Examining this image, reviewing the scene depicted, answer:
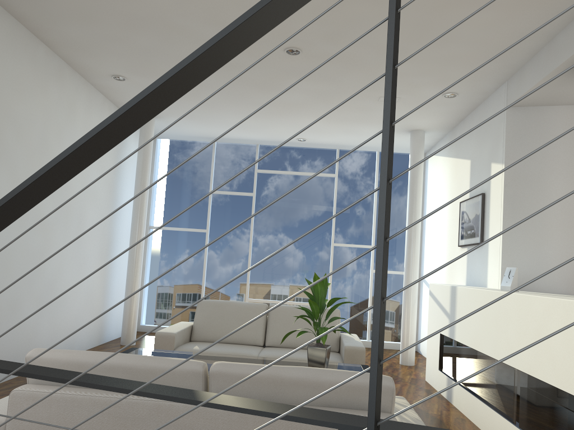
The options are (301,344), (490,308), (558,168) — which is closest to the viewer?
(490,308)

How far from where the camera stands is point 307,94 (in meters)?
4.30

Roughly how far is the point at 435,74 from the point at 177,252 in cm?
377

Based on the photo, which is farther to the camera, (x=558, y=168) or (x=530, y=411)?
(x=558, y=168)

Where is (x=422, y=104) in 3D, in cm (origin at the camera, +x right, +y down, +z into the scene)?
(15, -14, 56)

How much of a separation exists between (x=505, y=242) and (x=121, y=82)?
3.39m

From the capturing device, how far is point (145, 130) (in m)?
5.22

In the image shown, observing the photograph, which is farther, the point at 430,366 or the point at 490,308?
the point at 430,366

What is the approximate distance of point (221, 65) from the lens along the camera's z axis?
666 millimetres

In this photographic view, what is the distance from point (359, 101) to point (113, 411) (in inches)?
137

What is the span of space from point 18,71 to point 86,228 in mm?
1589

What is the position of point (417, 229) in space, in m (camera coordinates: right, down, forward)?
(1.33, 0.02, 5.07)

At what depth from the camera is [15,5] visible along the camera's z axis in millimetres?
3068

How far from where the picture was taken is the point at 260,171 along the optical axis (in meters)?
6.20

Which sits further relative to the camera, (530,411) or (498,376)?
(498,376)

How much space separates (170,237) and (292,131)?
204cm

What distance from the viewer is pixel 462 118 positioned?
185 inches

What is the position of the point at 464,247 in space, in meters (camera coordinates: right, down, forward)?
(1.59, 0.18, 4.46)

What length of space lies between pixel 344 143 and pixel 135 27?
3138 millimetres

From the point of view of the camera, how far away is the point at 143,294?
612 centimetres

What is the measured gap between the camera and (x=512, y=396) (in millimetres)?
2660

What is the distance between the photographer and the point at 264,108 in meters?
4.78

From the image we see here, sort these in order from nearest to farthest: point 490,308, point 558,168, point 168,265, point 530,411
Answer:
point 530,411 → point 490,308 → point 558,168 → point 168,265
